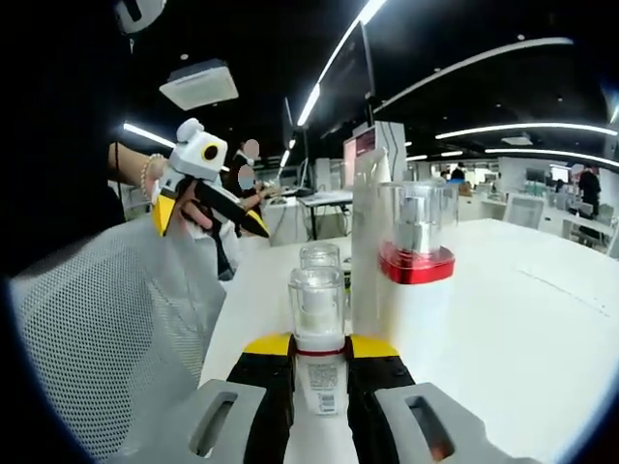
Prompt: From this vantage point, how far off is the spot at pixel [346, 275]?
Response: 0.374 m

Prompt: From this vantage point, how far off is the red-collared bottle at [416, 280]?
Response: 0.089 m

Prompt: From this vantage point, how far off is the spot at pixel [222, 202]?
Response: 0.278 m

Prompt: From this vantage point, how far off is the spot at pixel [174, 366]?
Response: 0.156 m

